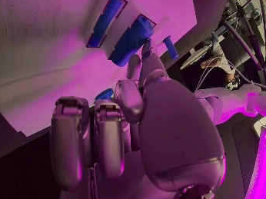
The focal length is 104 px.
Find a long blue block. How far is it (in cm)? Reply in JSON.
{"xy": [130, 41], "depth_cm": 11.3}
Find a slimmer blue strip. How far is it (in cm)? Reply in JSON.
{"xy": [105, 18], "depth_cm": 8.2}
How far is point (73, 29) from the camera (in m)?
0.079
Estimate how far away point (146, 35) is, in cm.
11.0
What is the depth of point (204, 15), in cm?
24.3
